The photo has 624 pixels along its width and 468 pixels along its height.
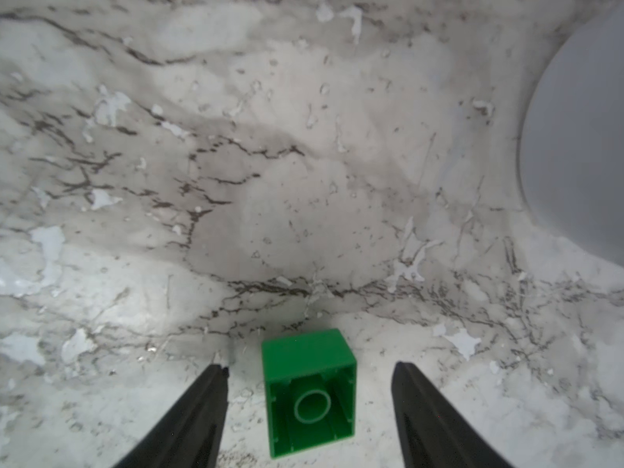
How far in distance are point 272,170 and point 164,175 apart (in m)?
0.035

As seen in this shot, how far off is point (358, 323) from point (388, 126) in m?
0.077

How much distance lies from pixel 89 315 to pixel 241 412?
68 mm

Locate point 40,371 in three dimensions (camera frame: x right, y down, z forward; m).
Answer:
(-0.091, 0.043, 0.085)

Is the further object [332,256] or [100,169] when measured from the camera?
[332,256]

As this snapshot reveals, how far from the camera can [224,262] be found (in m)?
0.093

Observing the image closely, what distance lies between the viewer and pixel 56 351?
0.279 ft

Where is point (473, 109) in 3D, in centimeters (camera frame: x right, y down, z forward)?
(6.4, -4.6, 10.7)

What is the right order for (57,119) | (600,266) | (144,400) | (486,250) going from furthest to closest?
(600,266), (486,250), (144,400), (57,119)

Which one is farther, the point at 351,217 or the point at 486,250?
the point at 486,250

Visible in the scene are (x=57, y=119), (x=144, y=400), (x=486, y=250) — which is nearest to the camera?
(x=57, y=119)

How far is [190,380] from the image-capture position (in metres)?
0.101

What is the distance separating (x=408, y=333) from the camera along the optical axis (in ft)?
0.412

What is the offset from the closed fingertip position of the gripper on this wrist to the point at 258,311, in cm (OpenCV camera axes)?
(-1.8, -2.2, 0.6)

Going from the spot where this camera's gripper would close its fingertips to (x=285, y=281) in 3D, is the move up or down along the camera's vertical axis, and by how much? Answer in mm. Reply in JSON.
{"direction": "up", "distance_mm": 33}

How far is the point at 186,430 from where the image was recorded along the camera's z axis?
0.238ft

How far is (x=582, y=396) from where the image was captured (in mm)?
182

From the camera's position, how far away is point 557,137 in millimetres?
98

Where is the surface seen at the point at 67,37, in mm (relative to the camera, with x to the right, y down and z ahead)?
(-66, -49, 68)

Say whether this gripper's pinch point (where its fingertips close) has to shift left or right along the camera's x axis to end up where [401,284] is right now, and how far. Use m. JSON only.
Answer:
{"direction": "right", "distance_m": 0.042}

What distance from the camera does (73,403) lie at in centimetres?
9.0

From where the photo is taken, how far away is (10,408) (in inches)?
3.35

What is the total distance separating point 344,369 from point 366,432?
6.4 centimetres

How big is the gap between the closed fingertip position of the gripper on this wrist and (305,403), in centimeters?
0.8

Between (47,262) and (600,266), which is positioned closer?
(47,262)

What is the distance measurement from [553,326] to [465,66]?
145 millimetres

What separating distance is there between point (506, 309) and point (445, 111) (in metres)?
0.102
